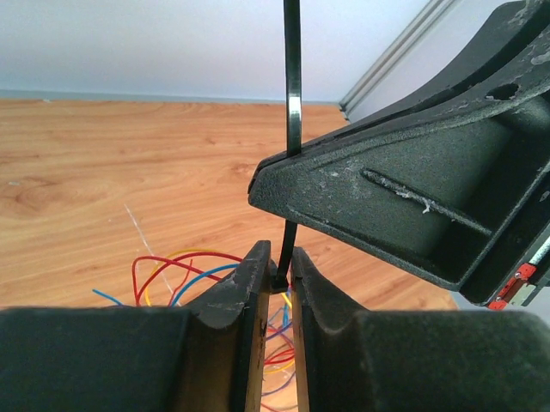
camera depth of the point at column 240, row 25:
53.7 centimeters
range the point at column 300, row 181 to the point at column 28, row 82:
54.4 centimeters
line length the point at column 240, row 25 to the point at column 425, row 190:
52.7 centimeters
the point at column 269, row 85 depth from viewpoint:
70.7 centimeters
the point at column 248, row 172 observed depth:
59.4 centimeters
